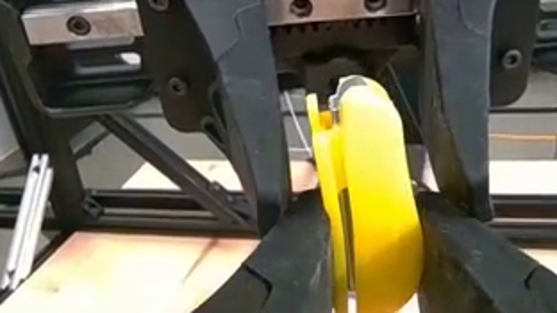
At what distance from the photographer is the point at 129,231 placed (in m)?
0.73

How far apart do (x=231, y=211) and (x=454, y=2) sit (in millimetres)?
557

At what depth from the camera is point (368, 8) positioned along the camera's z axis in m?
0.16

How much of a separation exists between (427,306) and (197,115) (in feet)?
0.31

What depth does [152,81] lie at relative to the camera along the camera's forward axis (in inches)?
6.84

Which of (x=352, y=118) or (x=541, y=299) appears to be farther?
(x=352, y=118)

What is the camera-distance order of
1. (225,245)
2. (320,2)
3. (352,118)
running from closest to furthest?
1. (352,118)
2. (320,2)
3. (225,245)

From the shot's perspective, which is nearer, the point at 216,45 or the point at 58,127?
the point at 216,45

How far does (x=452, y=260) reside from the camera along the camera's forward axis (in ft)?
0.25

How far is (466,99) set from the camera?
0.398 ft

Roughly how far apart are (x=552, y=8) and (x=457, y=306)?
4.84 inches

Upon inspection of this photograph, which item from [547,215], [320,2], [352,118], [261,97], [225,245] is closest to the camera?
[352,118]

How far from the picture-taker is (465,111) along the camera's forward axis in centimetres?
12.0

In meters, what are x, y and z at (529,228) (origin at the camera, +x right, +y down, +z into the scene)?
(0.261, 0.074, 0.586)

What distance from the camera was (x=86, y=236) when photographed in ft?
2.41

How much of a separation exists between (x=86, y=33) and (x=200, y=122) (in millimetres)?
42

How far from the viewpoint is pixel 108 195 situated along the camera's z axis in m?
0.78

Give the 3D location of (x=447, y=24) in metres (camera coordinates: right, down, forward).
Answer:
(0.039, -0.030, 0.127)

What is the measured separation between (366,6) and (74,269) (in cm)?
59.7

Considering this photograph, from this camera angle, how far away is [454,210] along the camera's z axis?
0.304 feet

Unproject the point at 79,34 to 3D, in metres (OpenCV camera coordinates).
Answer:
(-0.056, -0.035, 0.165)
